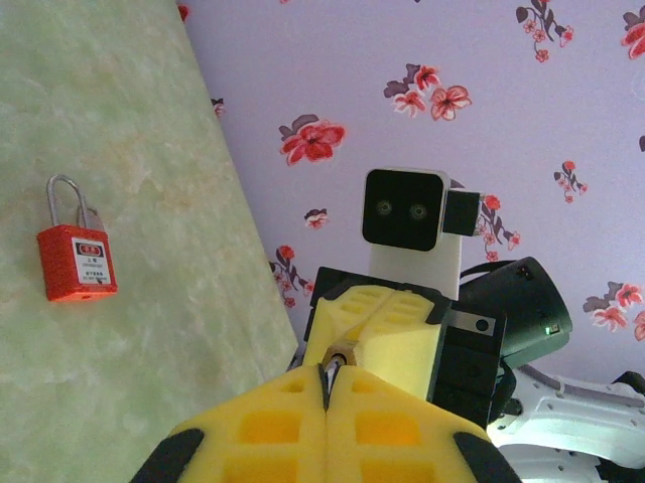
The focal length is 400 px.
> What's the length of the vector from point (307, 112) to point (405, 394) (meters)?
0.674
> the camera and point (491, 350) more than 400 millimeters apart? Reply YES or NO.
NO
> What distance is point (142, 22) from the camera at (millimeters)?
497
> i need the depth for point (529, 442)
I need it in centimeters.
34.6
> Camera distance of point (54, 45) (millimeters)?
321
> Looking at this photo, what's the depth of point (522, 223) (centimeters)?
68.4
